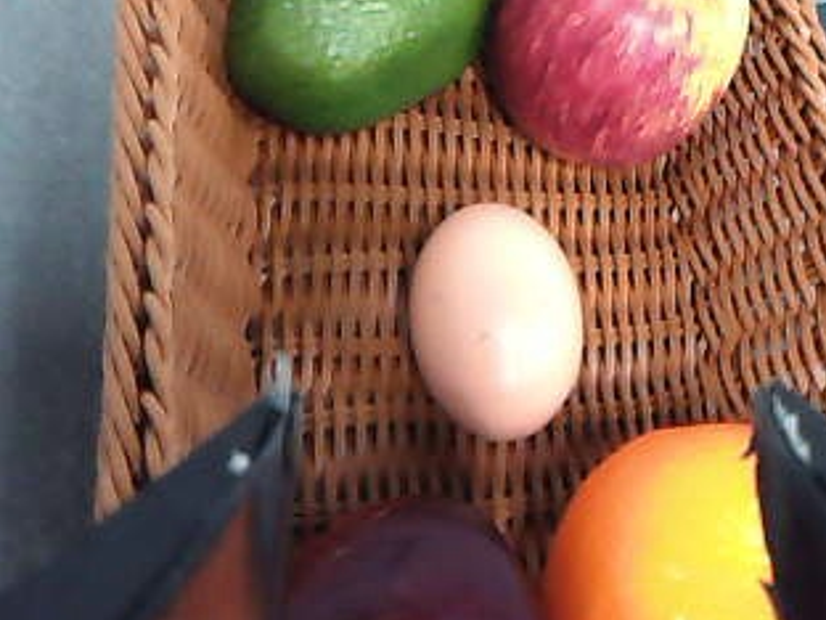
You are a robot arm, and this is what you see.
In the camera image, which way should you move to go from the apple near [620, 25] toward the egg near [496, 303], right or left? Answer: left
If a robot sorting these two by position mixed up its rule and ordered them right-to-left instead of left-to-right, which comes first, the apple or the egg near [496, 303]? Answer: the apple
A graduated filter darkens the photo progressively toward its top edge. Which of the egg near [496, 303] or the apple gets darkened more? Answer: the apple
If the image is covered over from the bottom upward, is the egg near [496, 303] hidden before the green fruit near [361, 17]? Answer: yes
